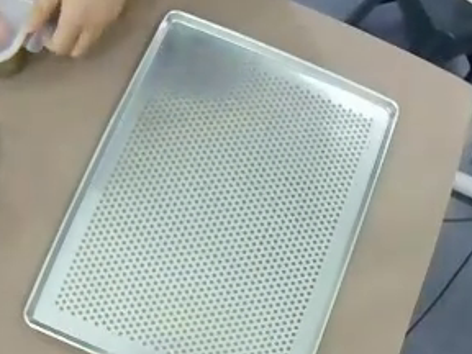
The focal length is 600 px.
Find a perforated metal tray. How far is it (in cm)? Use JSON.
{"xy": [194, 269], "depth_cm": 64.2}
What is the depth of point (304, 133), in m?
0.683
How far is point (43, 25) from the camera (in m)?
0.606
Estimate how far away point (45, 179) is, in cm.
64.2
